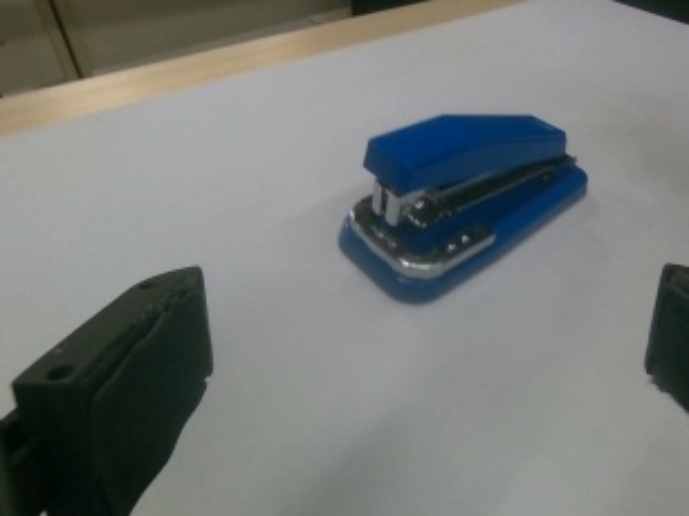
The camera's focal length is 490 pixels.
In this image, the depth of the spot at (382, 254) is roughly 20 cm.
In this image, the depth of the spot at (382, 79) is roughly 35 cm.
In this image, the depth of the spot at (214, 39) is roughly 147 cm.
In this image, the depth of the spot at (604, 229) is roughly 23 cm.
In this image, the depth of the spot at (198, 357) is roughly 9 cm.
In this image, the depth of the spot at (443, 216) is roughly 20 cm.
